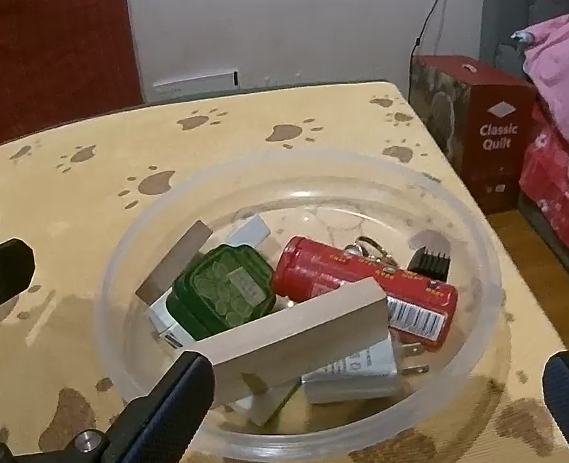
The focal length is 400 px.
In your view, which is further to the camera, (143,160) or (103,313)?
(143,160)

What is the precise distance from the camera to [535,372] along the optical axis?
16.7cm

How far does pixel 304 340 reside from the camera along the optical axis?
0.156 meters

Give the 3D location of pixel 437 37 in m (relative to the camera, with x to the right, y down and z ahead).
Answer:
(0.625, -0.862, 1.528)

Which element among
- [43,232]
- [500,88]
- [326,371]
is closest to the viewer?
[326,371]

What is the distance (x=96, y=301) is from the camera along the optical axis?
20.8 cm

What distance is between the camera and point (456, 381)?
0.142 metres

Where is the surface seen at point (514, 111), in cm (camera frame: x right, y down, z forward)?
(76.2, -42.3, 116.6)

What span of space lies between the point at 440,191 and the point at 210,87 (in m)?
1.637

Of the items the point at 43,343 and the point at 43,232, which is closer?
the point at 43,343

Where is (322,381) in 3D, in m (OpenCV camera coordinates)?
(0.014, 0.064, 0.165)

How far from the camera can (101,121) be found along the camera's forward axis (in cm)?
53.9

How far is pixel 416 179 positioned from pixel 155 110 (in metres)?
0.409

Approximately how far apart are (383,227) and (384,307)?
0.124 metres

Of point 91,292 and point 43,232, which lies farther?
point 43,232

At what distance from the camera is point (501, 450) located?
141 millimetres

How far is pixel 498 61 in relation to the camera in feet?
4.513

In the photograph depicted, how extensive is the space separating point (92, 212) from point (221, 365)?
258 millimetres

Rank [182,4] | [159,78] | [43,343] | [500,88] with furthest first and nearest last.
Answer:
[159,78] > [182,4] > [500,88] > [43,343]

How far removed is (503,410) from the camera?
0.156 meters

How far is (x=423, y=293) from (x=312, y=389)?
0.228 ft

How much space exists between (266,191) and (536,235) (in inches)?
50.82

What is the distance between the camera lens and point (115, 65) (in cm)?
138.1
